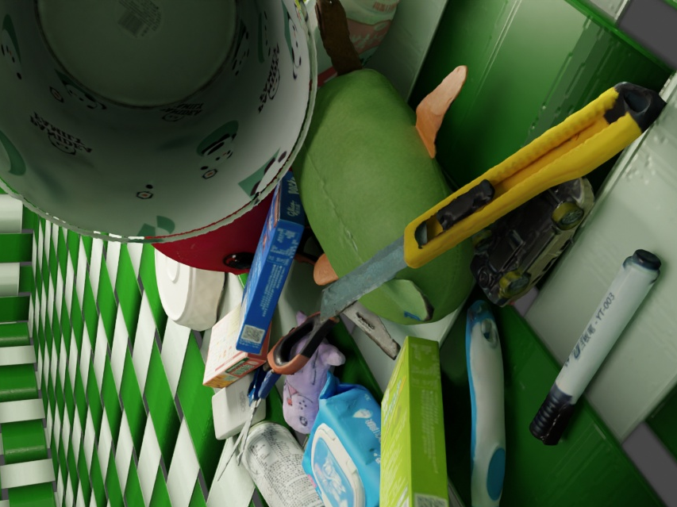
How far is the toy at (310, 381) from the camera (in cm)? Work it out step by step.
Edges: (329, 342), (288, 425)
Physical span across the view ≈ 8.6 cm
Span in pixels = √((329 − 288)² + (425 − 342)²) = 93 px
Focal length ≈ 730 px
Depth = focal length × physical span ÷ span in pixels = 730 × 8.6 ÷ 93 = 67.5 cm
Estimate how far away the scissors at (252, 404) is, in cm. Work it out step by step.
Edges: (276, 346), (215, 479)
Physical span across the view ≈ 14.9 cm
Span in pixels = √((276 − 215)² + (479 − 346)²) = 146 px
Depth = focal length × physical span ÷ span in pixels = 730 × 14.9 ÷ 146 = 74.5 cm
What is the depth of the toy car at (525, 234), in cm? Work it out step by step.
Edges: (476, 283), (594, 196)
Physical span across the view ≈ 8.4 cm
Span in pixels = √((594 − 476)² + (283 − 196)²) = 147 px
Depth = focal length × physical span ÷ span in pixels = 730 × 8.4 ÷ 147 = 41.7 cm
